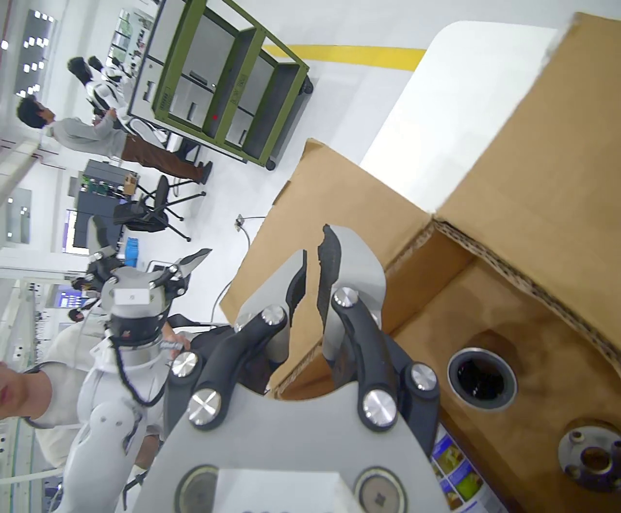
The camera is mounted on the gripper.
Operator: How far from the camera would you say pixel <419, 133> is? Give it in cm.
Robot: approx. 31.4 cm
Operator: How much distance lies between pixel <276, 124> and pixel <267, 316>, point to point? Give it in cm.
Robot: approx. 165.1 cm
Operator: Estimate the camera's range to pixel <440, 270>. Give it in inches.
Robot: approx. 8.3 in
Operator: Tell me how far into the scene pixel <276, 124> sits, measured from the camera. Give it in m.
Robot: approx. 1.499 m
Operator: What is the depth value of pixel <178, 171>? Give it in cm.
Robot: approx. 233.5 cm
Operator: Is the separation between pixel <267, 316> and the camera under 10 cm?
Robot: yes
